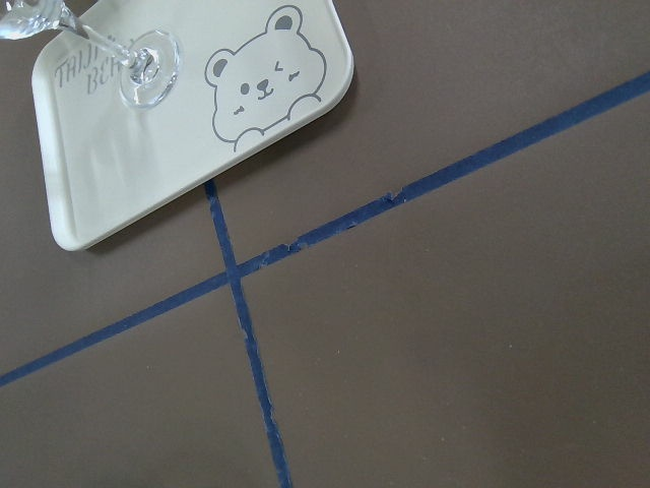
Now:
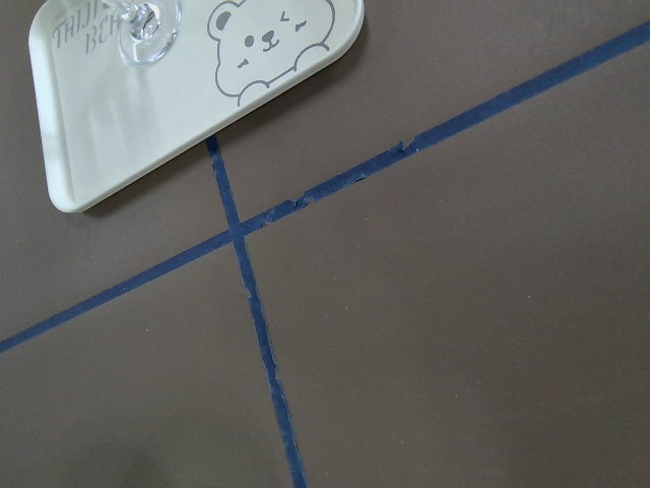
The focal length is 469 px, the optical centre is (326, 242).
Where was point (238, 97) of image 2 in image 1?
[234, 142]
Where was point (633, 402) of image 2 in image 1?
[608, 449]
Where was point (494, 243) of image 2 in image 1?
[477, 293]
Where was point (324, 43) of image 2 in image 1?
[316, 94]
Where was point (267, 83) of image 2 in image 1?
[262, 131]
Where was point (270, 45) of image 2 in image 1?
[265, 93]
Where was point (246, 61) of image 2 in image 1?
[242, 108]
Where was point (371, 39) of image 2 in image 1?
[361, 91]
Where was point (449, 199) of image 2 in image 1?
[435, 249]
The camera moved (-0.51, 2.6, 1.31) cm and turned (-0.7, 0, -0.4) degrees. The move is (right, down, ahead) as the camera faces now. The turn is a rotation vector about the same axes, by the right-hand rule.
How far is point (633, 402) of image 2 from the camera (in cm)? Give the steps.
Match in image 1: (608, 449)
Lens distortion: small
Corrected for the turn = (608, 449) rotated by (0.7, 0, 0.4) degrees = (605, 444)
Disparity in y = 444 - 402 = 42 px
Pixels from centre = 444 - 242 = 202 px
Depth = (focal length * move down - pixels from centre * move ahead) / disparity = (469 * 2.6 - 202 * 1.31) / 42 = (1219.4 - 264.62) / 42 = 954.78 / 42 = 22.7 cm
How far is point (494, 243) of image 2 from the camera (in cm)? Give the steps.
Match in image 1: (477, 293)
Lens distortion: small
Corrected for the turn = (477, 293) rotated by (0.7, 0, 0.4) degrees = (476, 288)
Disparity in y = 288 - 243 = 45 px
Pixels from centre = 288 - 242 = 46 px
Depth = (focal length * move down - pixels from centre * move ahead) / disparity = (469 * 2.6 - 46 * 1.31) / 45 = (1219.4 - 60.26) / 45 = 1159.14 / 45 = 25.8 cm
